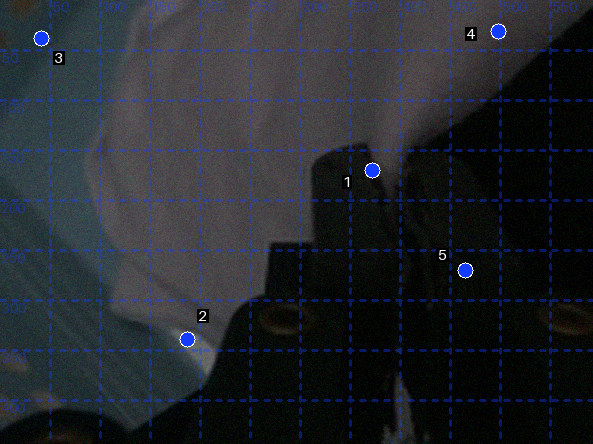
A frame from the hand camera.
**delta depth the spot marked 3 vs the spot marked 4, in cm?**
12.6

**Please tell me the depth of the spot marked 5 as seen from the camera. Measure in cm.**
7.6

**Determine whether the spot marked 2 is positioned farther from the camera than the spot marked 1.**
yes

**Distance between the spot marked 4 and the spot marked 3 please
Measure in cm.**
16.9

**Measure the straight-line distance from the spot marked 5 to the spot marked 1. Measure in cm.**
3.4

